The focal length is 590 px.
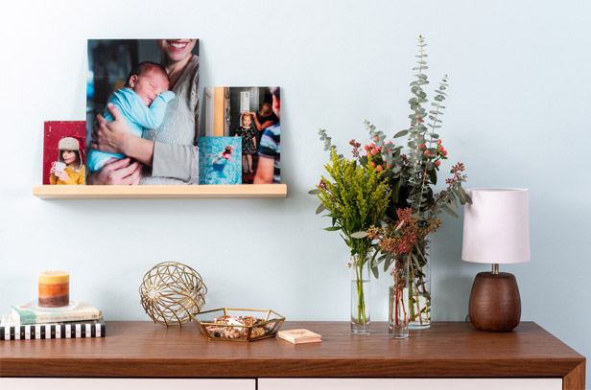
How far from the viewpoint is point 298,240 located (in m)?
2.04

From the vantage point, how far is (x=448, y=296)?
2.04 metres

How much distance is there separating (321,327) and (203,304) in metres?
0.40

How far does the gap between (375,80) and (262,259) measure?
0.73 m

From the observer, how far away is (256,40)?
6.68 ft

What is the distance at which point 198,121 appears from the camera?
198 cm

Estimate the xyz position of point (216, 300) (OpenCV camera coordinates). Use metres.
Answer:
(-0.27, 0.36, 2.04)

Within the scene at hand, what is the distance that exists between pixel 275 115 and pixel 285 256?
1.60 feet

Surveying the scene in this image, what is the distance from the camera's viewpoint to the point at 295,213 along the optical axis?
2.04 metres

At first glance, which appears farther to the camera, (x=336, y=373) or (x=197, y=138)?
(x=197, y=138)

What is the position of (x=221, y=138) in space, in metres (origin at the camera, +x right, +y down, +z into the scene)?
(-0.25, -0.19, 2.00)

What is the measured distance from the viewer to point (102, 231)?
6.67 ft

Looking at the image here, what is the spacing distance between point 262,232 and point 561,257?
41.4 inches

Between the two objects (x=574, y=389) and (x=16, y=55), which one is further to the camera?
(x=16, y=55)

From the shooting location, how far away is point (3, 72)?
2.02 meters

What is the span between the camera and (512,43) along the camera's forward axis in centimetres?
205

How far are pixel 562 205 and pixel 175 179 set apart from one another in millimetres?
1343

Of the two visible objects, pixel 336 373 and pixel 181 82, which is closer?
pixel 336 373

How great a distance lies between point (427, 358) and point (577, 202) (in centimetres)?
90

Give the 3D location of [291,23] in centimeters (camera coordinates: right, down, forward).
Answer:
(-1, -59, 204)

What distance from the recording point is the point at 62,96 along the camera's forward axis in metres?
2.02
